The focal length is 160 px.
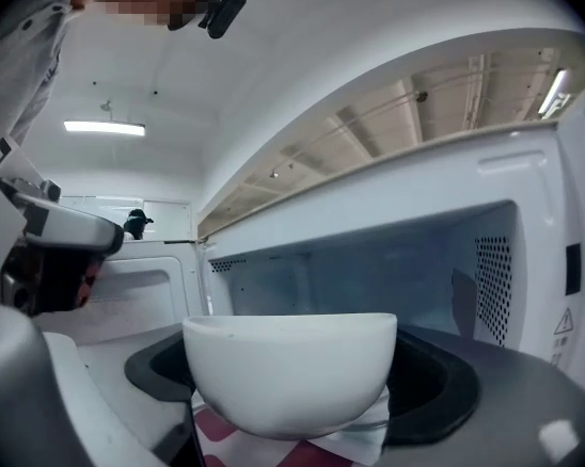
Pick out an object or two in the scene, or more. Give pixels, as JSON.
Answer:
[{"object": "bowl", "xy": [289, 367]}]

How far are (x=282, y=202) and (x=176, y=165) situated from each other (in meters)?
4.433

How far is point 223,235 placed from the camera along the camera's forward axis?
0.164 metres

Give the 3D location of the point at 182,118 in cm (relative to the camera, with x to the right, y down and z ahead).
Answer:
(-222.0, -234.8, 252.9)

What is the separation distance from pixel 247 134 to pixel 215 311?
241.5 cm

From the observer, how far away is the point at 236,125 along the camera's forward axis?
2299 mm

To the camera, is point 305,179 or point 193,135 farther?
point 305,179

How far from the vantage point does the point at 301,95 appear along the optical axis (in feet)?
4.434

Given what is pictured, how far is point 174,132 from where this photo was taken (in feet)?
9.121

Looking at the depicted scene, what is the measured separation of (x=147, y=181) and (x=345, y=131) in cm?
460.1

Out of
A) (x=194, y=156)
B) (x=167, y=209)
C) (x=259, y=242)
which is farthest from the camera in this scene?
(x=194, y=156)

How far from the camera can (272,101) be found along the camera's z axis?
167.2 cm

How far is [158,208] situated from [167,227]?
0.469 meters

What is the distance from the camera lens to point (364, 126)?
343.3 cm

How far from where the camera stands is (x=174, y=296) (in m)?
0.169

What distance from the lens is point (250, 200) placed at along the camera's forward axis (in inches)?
272.92

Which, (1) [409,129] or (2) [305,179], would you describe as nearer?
(1) [409,129]

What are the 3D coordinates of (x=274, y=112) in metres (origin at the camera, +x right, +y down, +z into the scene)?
(-0.202, -1.398, 1.627)
